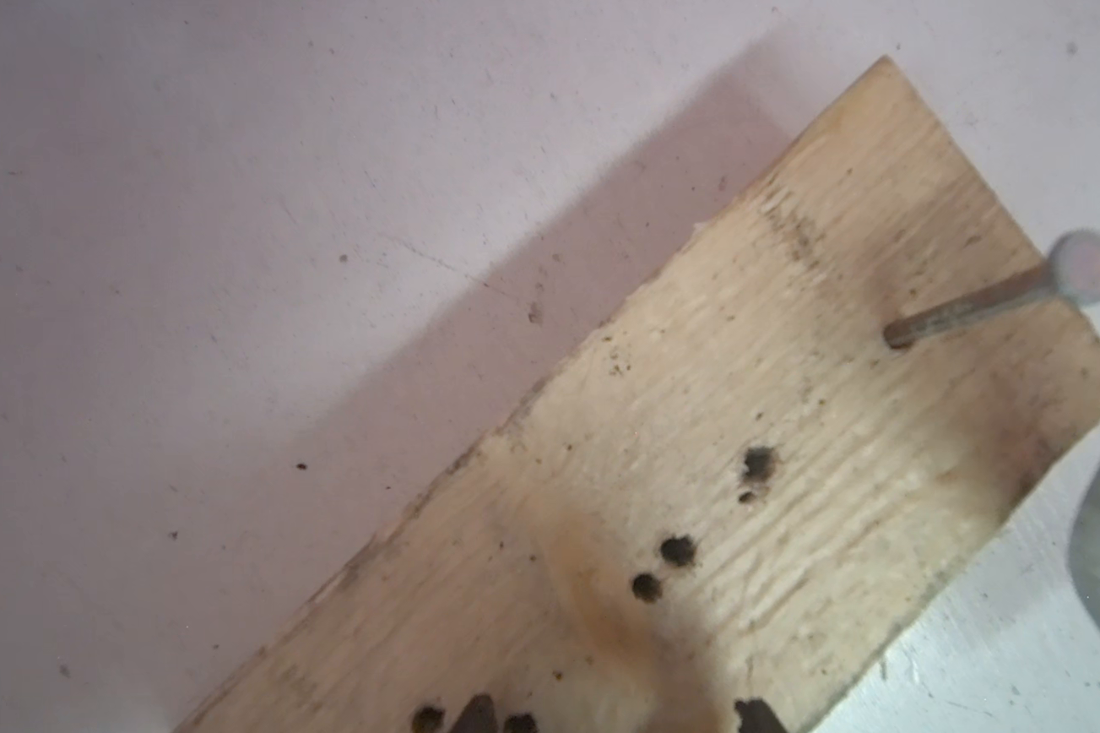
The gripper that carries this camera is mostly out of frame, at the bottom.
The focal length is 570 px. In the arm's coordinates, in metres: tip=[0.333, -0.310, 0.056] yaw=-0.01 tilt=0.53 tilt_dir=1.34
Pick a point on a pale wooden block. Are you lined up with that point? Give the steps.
Pale wooden block: pixel (679, 473)
Going straight down, the gripper lands at: (609, 712)
Offset right in the image ≈ 0.013 m
Offset up in the image ≈ 0.040 m
Image right, in the arm's axes = (cos(yaw), sin(yaw)) = (cos(-0.01), sin(-0.01)) = (1.000, -0.010)
Image up, in the arm's axes = (-sin(yaw), cos(yaw)) = (0.010, 1.000)
Move = offset right × image right + offset up × image up = 0.013 × (1.000, -0.010) + 0.040 × (0.010, 1.000) = (0.013, 0.040) m
New position = tip + move = (0.333, -0.310) + (0.013, 0.040) = (0.346, -0.270) m
Length of the move = √(0.013² + 0.040²) = 0.042 m
Lined up (within 0.02 m)? 0.042 ≥ 0.02, so no
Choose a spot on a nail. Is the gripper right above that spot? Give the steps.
Nail: pixel (976, 312)
Going straight down, the gripper lands at: (609, 712)
Offset right in the image ≈ 0.061 m
Offset up in the image ≈ 0.067 m
Image right, in the arm's axes = (cos(yaw), sin(yaw)) = (cos(-0.01), sin(-0.01)) = (1.000, -0.010)
Image up, in the arm's axes = (-sin(yaw), cos(yaw)) = (0.010, 1.000)
Move = offset right × image right + offset up × image up = 0.061 × (1.000, -0.010) + 0.067 × (0.010, 1.000) = (0.062, 0.066) m
New position = tip + move = (0.333, -0.310) + (0.062, 0.066) = (0.395, -0.244) m
Length of the move = √(0.062² + 0.066²) = 0.091 m
Lined up (within 0.02 m)? 0.091 ≥ 0.02, so no
